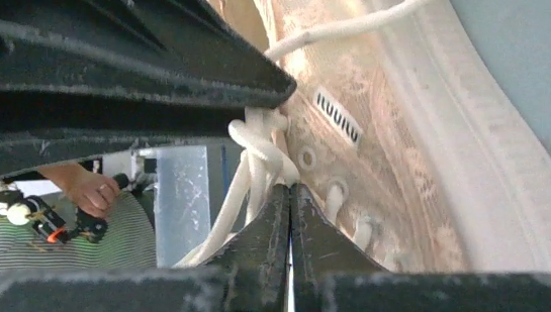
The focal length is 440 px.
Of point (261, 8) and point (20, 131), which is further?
point (261, 8)

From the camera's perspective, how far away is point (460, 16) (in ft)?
0.542

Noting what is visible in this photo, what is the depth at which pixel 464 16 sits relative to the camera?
163mm

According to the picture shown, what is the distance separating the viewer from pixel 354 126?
0.135 metres

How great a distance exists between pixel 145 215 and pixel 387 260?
965 millimetres

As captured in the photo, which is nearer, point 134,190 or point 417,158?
point 417,158

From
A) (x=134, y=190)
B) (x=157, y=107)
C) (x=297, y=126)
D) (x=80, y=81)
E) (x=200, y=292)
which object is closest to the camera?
(x=200, y=292)

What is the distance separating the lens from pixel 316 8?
152mm

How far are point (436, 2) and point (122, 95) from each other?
0.121 m

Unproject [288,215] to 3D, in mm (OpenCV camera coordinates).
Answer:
(3, 15, 112)

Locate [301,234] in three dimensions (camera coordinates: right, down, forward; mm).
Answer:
(6, 17, 97)

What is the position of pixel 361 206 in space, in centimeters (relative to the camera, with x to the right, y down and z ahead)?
(2.7, 1.6, 13.7)

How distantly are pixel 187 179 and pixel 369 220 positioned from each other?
0.488 meters

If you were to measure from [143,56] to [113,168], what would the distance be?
101.7 centimetres

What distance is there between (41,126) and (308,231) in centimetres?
7.5

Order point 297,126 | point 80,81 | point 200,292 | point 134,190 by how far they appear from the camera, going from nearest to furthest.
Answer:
point 200,292
point 80,81
point 297,126
point 134,190

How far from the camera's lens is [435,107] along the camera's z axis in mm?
132

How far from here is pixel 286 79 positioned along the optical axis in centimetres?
13.5

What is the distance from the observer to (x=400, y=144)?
0.127 metres

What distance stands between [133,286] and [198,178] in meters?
0.513

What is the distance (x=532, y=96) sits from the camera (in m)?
0.138

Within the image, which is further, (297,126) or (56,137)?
(297,126)

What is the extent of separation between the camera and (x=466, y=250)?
10.9cm
